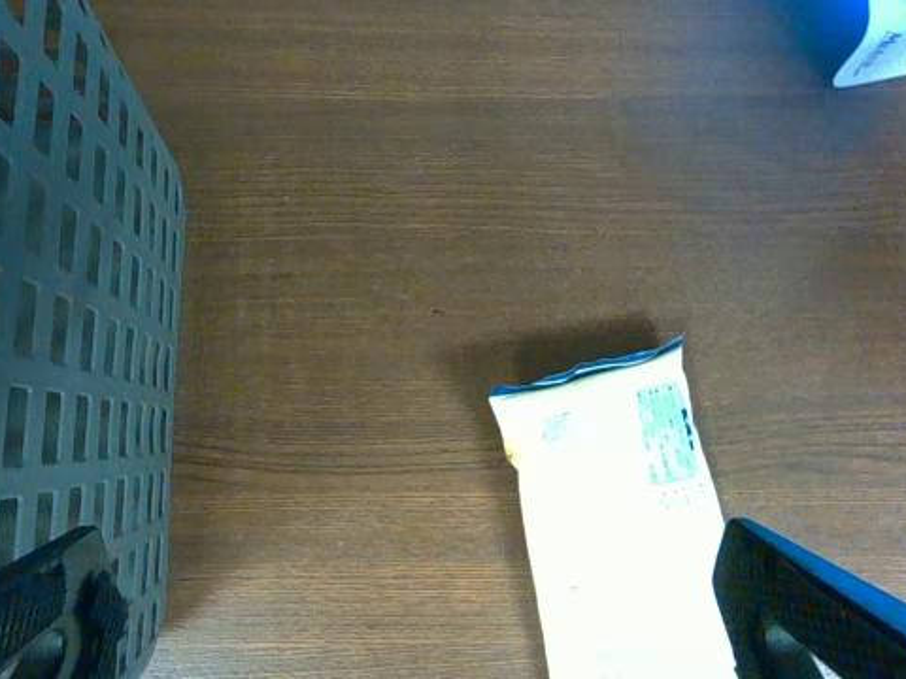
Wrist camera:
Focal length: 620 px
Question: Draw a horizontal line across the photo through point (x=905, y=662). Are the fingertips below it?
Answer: no

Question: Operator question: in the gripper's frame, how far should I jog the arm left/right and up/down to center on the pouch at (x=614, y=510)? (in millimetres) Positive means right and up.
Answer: +120, -187

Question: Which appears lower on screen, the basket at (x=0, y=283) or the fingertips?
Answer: the fingertips

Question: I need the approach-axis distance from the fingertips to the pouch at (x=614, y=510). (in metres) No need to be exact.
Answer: 0.22

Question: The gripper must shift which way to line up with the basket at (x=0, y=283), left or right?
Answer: left

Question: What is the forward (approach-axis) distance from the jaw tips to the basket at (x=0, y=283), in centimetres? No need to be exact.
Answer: 12

